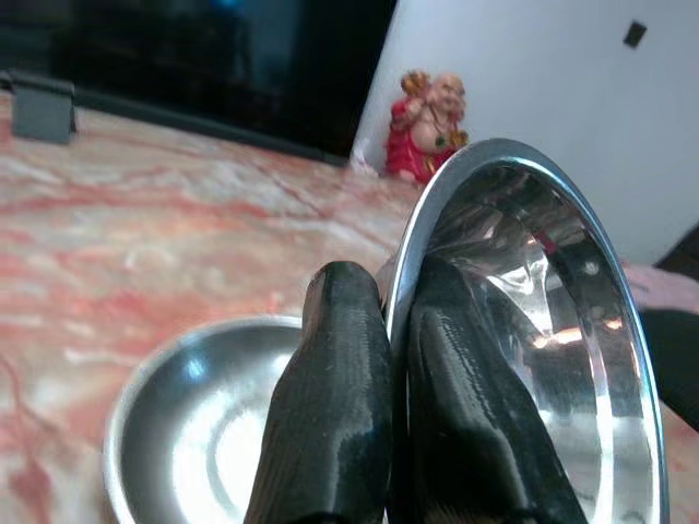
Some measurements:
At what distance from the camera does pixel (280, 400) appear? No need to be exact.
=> 6 centimeters.
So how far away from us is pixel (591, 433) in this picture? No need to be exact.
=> 17 centimeters.
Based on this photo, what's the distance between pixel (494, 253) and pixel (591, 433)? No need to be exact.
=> 8 centimeters.
